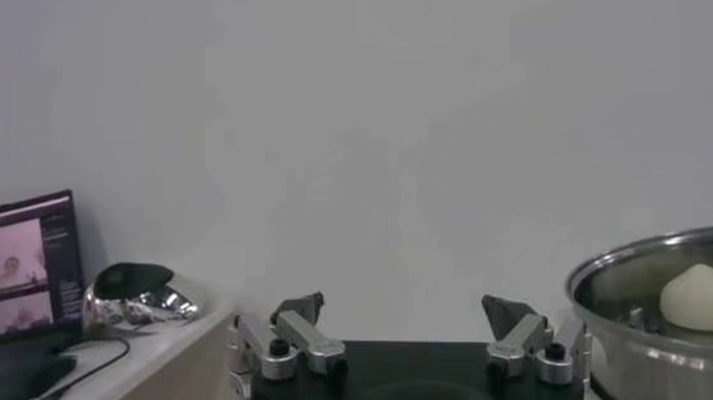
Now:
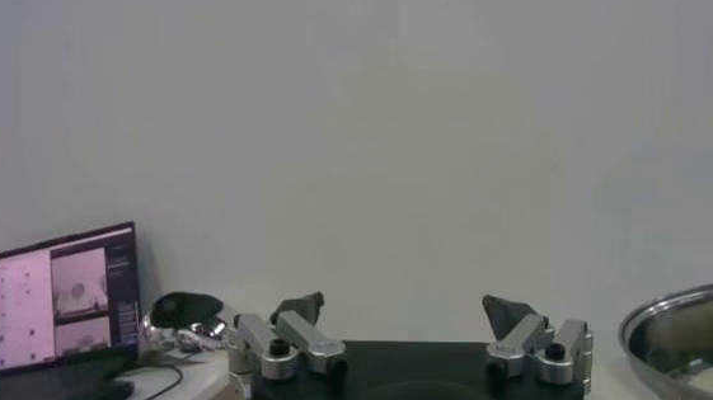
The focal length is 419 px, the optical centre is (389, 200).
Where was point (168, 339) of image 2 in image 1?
[115, 312]
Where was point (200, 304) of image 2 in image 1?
[149, 274]
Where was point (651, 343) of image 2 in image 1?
[596, 294]
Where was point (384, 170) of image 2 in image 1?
[339, 132]
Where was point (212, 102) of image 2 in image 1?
[153, 60]
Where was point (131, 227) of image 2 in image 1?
[68, 196]
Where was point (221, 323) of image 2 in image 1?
[174, 294]
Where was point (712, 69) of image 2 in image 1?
[661, 29]
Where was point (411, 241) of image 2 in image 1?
[367, 205]
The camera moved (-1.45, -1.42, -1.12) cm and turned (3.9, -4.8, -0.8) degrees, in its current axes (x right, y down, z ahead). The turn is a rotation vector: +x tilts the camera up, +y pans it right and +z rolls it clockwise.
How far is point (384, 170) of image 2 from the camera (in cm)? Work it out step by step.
Match in image 1: (339, 132)
Lens distortion: small
With the camera's turn undone = (339, 132) rotated by (-3.9, 4.8, 0.8) degrees = (375, 161)
Shift in x = 375 - 384 = -9 px, too small to triangulate
Depth by eye: about 71.4 cm
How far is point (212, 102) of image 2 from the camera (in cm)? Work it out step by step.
Match in image 1: (153, 60)
Lens distortion: small
With the camera's turn undone = (153, 60) rotated by (-3.9, 4.8, 0.8) degrees = (203, 93)
Shift in x = 203 - 212 = -9 px, too small to triangulate
Depth by eye: about 77.3 cm
